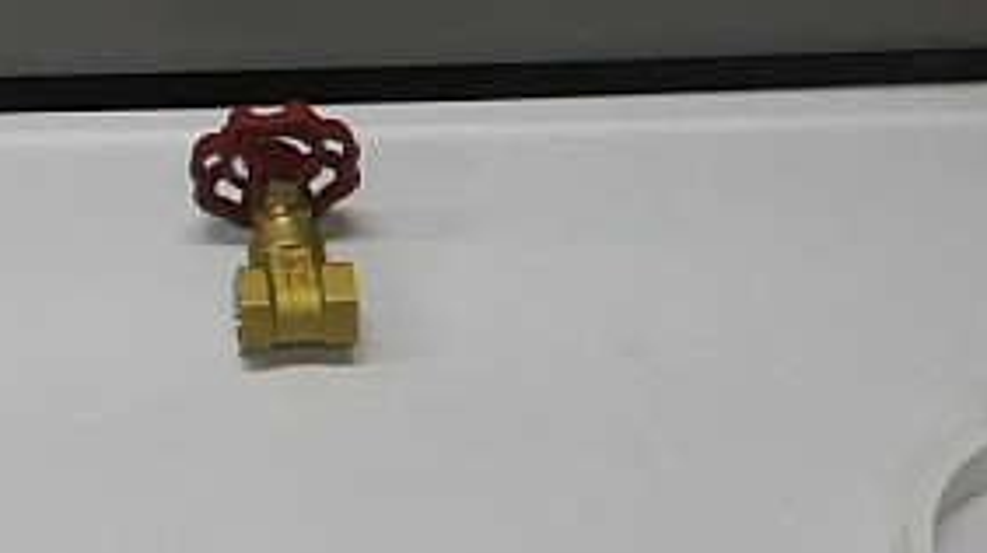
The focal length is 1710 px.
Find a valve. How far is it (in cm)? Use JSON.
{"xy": [278, 166], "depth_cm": 51.5}
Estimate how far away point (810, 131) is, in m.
0.599
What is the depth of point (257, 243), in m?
0.507
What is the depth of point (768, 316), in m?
0.524
